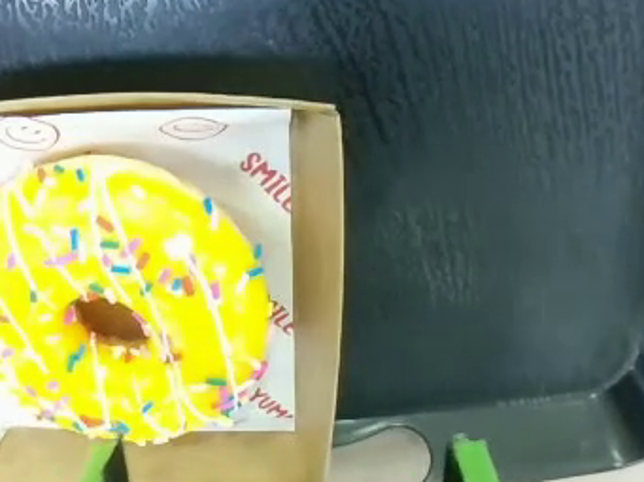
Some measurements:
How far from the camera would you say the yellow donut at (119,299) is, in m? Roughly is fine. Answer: Maybe 0.18 m.
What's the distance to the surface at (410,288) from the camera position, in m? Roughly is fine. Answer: Around 0.22 m.
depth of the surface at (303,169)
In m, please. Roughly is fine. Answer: Roughly 0.17 m.
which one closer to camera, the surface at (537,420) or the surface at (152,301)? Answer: the surface at (152,301)
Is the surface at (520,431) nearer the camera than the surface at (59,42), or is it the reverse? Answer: Looks like the surface at (59,42).
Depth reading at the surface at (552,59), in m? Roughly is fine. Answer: Its depth is about 0.19 m.
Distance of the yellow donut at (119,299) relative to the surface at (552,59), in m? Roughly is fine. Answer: I get 0.14 m.
